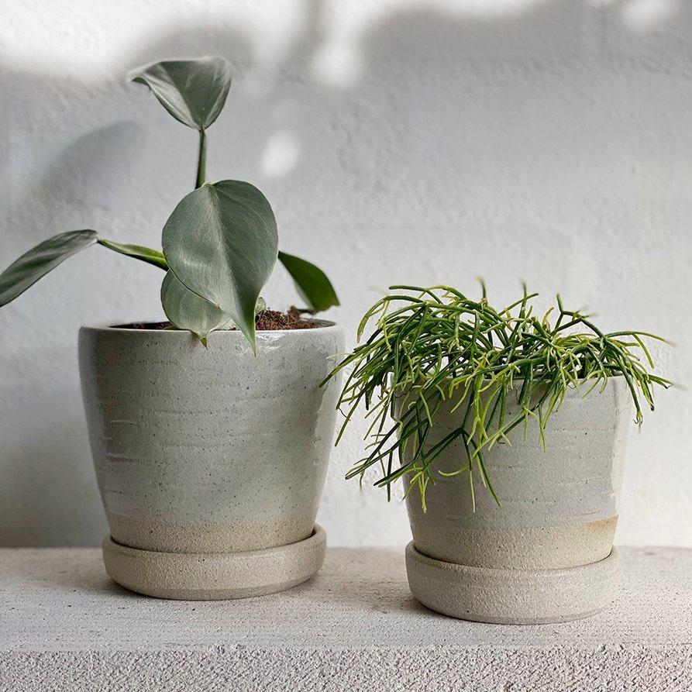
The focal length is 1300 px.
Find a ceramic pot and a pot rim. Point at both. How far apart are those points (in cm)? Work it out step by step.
Ceramic pot: pixel (209, 446), depth: about 73.9 cm
Pot rim: pixel (186, 332), depth: about 73.1 cm
Difference across the image: about 6.6 cm
Depth difference = 73.9 - 73.1 = 0.8 cm
Total distance = sqrt(difference across the image^2 + depth difference^2) = sqrt(6.6^2 + 0.8^2) = 6.6 cm
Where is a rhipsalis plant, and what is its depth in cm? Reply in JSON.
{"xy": [474, 376], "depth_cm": 68.7}
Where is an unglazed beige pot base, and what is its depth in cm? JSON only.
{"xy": [214, 569], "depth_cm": 75.2}
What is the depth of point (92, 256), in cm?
91.4
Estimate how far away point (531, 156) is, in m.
0.914
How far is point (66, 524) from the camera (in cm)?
92.8
